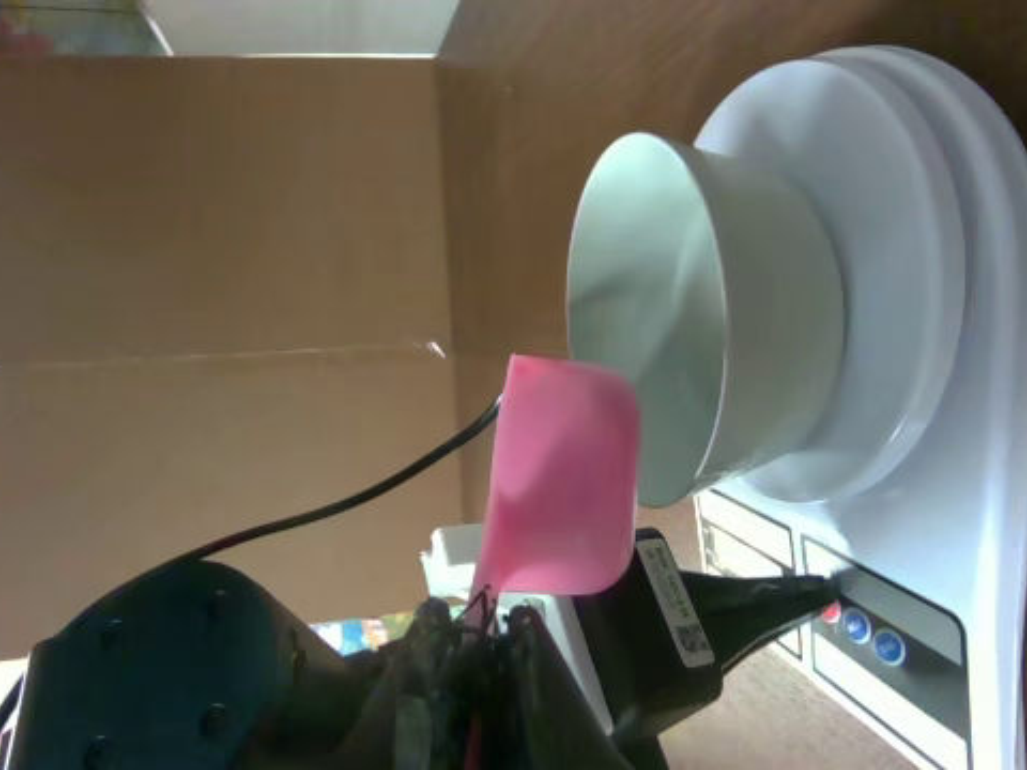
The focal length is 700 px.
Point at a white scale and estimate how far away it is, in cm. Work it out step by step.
Pixel: (899, 499)
Endpoints: (872, 48), (875, 730)
Apparent span = sqrt((875 - 872)^2 + (730 - 48)^2) = 682 px
True span: about 21.6 cm
Depth = focal length * true span / apparent span = 700 * 21.6 / 682 = 22.2 cm
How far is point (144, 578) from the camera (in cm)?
17.8
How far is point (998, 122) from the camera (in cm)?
17.4
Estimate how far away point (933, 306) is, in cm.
17.1
